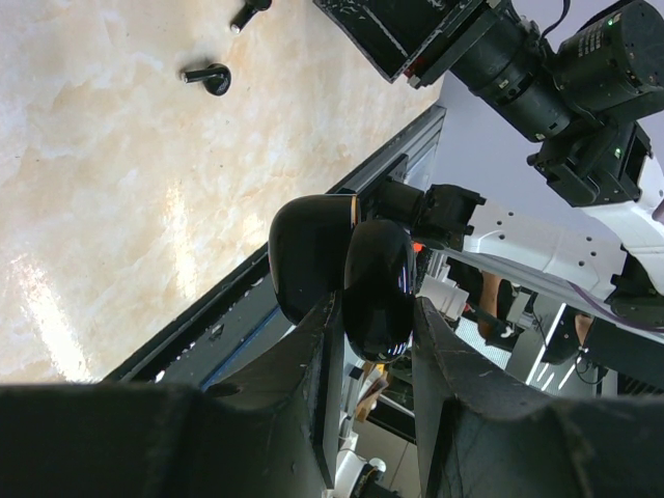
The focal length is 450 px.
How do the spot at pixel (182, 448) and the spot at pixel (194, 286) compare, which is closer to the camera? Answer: spot at pixel (182, 448)
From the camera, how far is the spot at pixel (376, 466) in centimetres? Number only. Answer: 107.5
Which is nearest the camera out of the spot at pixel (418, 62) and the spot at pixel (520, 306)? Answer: spot at pixel (418, 62)
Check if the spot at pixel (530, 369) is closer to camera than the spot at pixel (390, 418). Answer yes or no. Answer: Yes.
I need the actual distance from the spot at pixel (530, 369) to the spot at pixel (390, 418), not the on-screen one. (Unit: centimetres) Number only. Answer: 360.8
